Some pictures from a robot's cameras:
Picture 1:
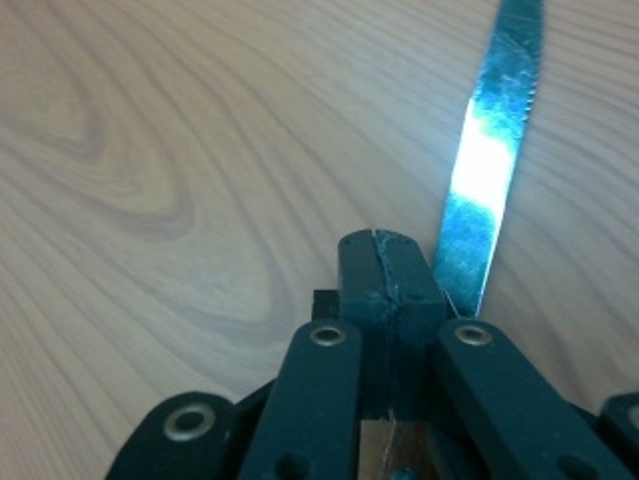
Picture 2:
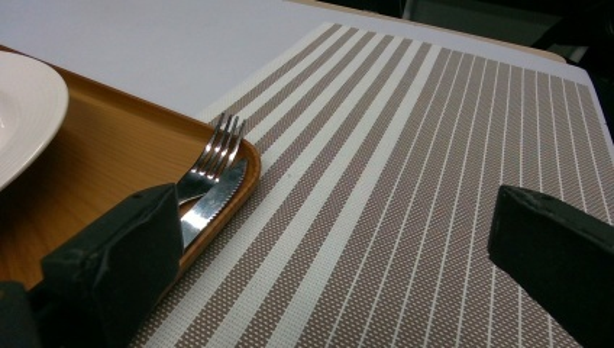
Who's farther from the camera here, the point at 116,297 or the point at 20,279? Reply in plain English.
Looks like the point at 20,279.
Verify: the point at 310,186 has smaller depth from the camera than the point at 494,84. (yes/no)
yes
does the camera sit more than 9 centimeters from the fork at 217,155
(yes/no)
yes
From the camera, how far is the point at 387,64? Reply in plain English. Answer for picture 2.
33.0 centimeters from the camera.
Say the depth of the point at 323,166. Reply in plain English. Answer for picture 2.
I'd estimate 21.4 centimeters.
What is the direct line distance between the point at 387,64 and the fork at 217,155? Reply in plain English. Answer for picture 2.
It's about 21.7 centimeters.
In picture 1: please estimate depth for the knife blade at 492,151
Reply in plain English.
11.4 centimeters from the camera.
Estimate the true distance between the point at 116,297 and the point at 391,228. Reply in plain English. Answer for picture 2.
Roughly 14.9 centimeters in a straight line.
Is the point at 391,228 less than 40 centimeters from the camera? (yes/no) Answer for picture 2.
yes
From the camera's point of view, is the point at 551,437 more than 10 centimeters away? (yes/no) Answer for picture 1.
no
